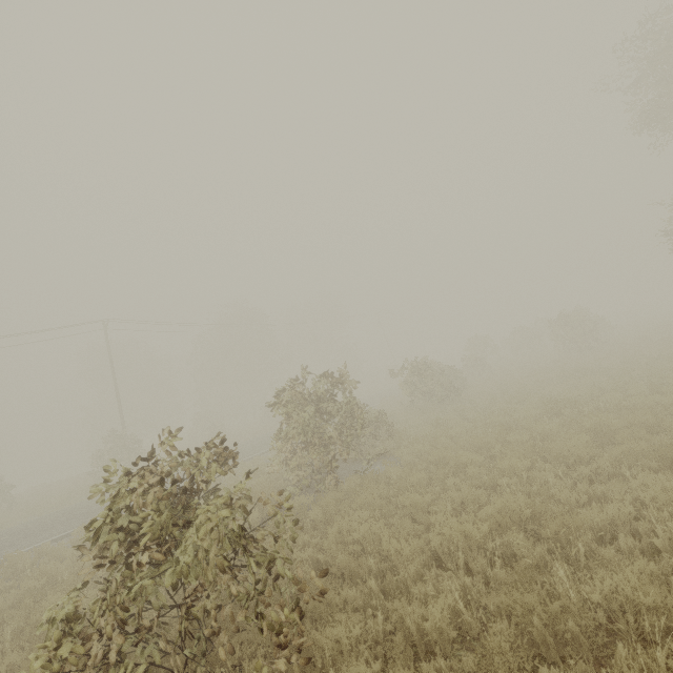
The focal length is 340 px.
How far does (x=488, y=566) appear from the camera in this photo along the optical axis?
16.7 ft

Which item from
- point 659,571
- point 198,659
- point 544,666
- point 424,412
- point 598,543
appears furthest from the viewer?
point 424,412

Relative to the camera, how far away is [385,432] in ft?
44.9

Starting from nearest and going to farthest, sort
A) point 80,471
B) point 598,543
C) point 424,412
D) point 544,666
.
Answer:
point 544,666, point 598,543, point 424,412, point 80,471

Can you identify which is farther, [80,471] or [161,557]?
[80,471]

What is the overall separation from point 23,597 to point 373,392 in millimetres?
34436

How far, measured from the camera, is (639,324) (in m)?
32.5

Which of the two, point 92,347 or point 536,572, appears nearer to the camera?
point 536,572

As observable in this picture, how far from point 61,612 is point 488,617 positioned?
15.9 ft

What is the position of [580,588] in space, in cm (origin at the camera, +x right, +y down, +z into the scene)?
(281, 289, 387)

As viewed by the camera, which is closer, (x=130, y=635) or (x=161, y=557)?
(x=161, y=557)

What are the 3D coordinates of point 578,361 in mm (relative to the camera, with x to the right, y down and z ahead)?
(14249, 1453, 19781)

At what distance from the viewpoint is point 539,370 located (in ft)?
68.4

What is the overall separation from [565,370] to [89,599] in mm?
21562

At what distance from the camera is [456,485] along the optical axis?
7.86 meters

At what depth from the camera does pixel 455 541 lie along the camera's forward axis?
509 centimetres

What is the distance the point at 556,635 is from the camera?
11.4 ft

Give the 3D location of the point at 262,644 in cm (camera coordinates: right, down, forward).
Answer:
(-93, 386, 422)
